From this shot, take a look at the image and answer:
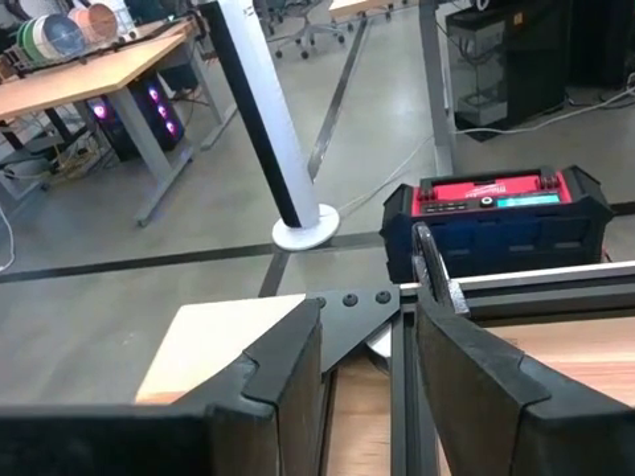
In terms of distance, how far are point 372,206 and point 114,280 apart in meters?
1.21

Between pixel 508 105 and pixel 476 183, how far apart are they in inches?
43.08

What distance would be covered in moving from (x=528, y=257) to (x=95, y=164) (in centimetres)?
313.9

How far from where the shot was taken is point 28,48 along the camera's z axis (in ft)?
8.60

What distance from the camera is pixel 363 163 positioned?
7.003 ft

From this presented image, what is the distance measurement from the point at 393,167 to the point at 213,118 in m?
1.80

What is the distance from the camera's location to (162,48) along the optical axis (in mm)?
2182

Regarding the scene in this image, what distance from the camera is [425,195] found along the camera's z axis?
43.96 inches

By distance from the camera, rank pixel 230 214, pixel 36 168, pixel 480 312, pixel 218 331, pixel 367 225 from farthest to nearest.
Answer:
pixel 36 168
pixel 230 214
pixel 367 225
pixel 218 331
pixel 480 312

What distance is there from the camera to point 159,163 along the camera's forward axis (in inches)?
97.66

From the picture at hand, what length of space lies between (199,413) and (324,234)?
167.6cm

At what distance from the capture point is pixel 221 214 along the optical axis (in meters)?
2.14

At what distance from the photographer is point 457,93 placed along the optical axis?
6.763 ft

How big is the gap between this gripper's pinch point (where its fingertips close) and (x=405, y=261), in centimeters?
104.8

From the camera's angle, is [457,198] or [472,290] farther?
[457,198]

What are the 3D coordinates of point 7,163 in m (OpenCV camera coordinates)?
(-2.416, -0.583, 3.390)

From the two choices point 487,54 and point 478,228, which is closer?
point 478,228

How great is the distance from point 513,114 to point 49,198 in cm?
296.5

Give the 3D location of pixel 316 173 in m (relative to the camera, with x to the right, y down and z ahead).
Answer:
(-0.001, -0.326, 2.185)

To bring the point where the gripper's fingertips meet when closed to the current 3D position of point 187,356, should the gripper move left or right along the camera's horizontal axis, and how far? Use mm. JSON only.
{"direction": "left", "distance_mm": 100}

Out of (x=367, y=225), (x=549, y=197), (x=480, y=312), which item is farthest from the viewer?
(x=367, y=225)

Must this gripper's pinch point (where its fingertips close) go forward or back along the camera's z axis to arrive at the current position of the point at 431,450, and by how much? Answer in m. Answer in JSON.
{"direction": "forward", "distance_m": 0.072}

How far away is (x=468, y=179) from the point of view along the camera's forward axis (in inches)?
43.90

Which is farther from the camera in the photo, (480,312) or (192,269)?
(192,269)

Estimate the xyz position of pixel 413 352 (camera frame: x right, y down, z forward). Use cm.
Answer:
(5.1, 6.0, 22.4)

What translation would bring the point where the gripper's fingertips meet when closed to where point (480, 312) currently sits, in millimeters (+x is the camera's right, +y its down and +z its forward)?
(80, 23, 133)

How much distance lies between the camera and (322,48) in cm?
394.6
